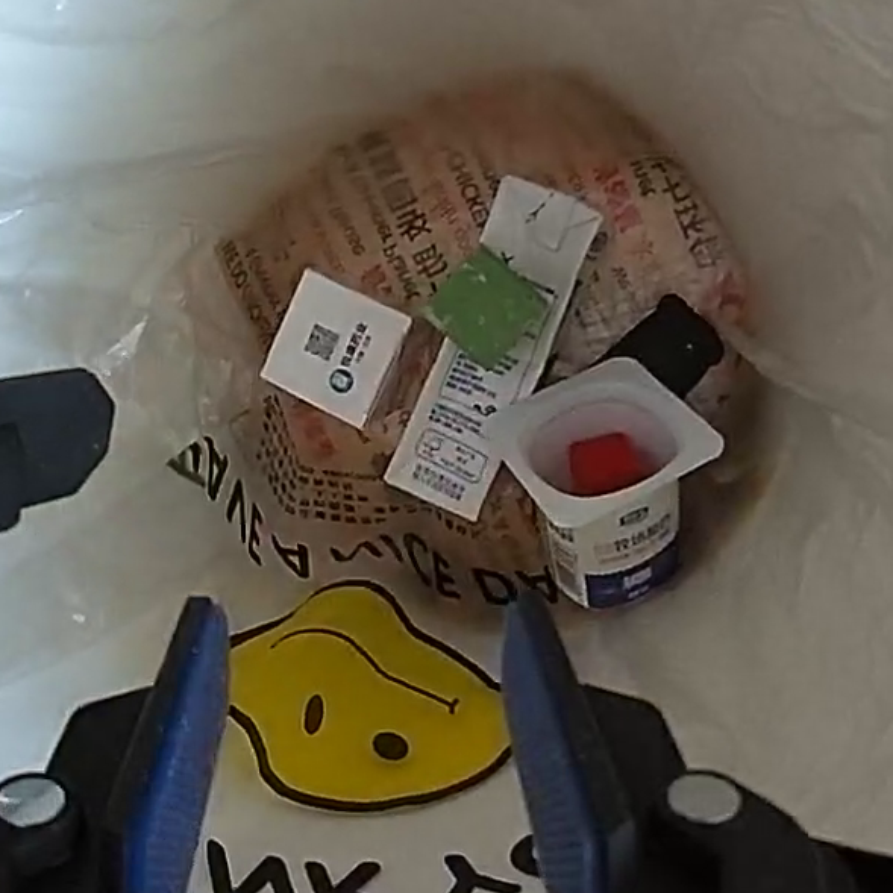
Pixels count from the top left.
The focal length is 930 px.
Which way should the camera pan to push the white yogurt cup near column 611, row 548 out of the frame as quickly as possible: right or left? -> left
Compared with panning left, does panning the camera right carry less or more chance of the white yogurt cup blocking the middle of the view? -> more
